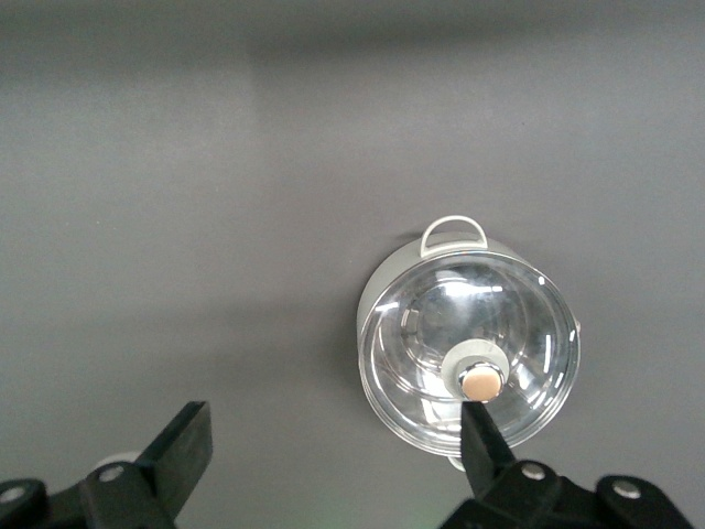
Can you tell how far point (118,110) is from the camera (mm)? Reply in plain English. From the viewpoint of this photo, point (118,110) is 545 mm away.
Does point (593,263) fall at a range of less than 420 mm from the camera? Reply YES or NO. NO
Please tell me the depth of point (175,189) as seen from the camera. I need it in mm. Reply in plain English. In camera coordinates, point (175,189) has a depth of 564 mm.
